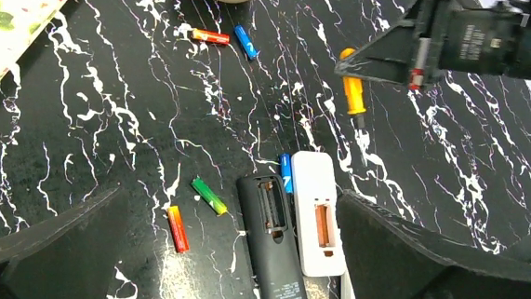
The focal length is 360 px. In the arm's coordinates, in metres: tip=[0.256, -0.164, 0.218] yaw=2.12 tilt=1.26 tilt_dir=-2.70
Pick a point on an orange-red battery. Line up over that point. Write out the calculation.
Orange-red battery: at (178, 228)
Going straight down, the gripper lands at: (155, 247)
Error right in the picture ≈ 0.018 m
Error up in the picture ≈ 0.017 m
Picture right, in the arm's axes = (cos(yaw), sin(yaw)) = (cos(2.12), sin(2.12)) = (-0.522, 0.853)
Picture up, in the arm's axes = (-sin(yaw), cos(yaw)) = (-0.853, -0.522)
Move = error right * picture right + error up * picture up = 0.018 * (-0.522, 0.853) + 0.017 * (-0.853, -0.522) = (-0.024, 0.006) m
Goal = tip + move = (0.256, -0.164) + (-0.024, 0.006) = (0.232, -0.158) m
Distance to move = sqrt((-0.024)^2 + 0.006^2) = 0.025 m
Already lined up (within 0.02 m)? 0.025 >= 0.02, so no
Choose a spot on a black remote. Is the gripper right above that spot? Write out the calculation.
Black remote: at (278, 280)
Going straight down, the gripper lands at: (155, 247)
Error right in the picture ≈ 0.116 m
Error up in the picture ≈ -0.027 m
Picture right, in the arm's axes = (cos(yaw), sin(yaw)) = (cos(2.12), sin(2.12)) = (-0.522, 0.853)
Picture up, in the arm's axes = (-sin(yaw), cos(yaw)) = (-0.853, -0.522)
Move = error right * picture right + error up * picture up = 0.116 * (-0.522, 0.853) + (-0.027) * (-0.853, -0.522) = (-0.038, 0.113) m
Goal = tip + move = (0.256, -0.164) + (-0.038, 0.113) = (0.218, -0.051) m
Distance to move = sqrt((-0.038)^2 + 0.113^2) = 0.119 m
Lined up (within 0.02 m)? 0.119 >= 0.02, so no
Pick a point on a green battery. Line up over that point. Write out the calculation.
Green battery: at (210, 196)
Going straight down, the gripper lands at: (155, 247)
Error right in the picture ≈ 0.047 m
Error up in the picture ≈ 0.051 m
Picture right, in the arm's axes = (cos(yaw), sin(yaw)) = (cos(2.12), sin(2.12)) = (-0.522, 0.853)
Picture up, in the arm's axes = (-sin(yaw), cos(yaw)) = (-0.853, -0.522)
Move = error right * picture right + error up * picture up = 0.047 * (-0.522, 0.853) + 0.051 * (-0.853, -0.522) = (-0.068, 0.013) m
Goal = tip + move = (0.256, -0.164) + (-0.068, 0.013) = (0.188, -0.151) m
Distance to move = sqrt((-0.068)^2 + 0.013^2) = 0.069 m
Already lined up (within 0.02 m)? 0.069 >= 0.02, so no
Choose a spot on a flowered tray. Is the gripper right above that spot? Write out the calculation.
Flowered tray: at (1, 6)
Going straight down, the gripper lands at: (155, 247)
Error right in the picture ≈ -0.170 m
Error up in the picture ≈ 0.216 m
Picture right, in the arm's axes = (cos(yaw), sin(yaw)) = (cos(2.12), sin(2.12)) = (-0.522, 0.853)
Picture up, in the arm's axes = (-sin(yaw), cos(yaw)) = (-0.853, -0.522)
Move = error right * picture right + error up * picture up = -0.170 * (-0.522, 0.853) + 0.216 * (-0.853, -0.522) = (-0.096, -0.258) m
Goal = tip + move = (0.256, -0.164) + (-0.096, -0.258) = (0.160, -0.422) m
Distance to move = sqrt((-0.096)^2 + (-0.258)^2) = 0.275 m
Lined up (within 0.02 m)? 0.275 >= 0.02, so no
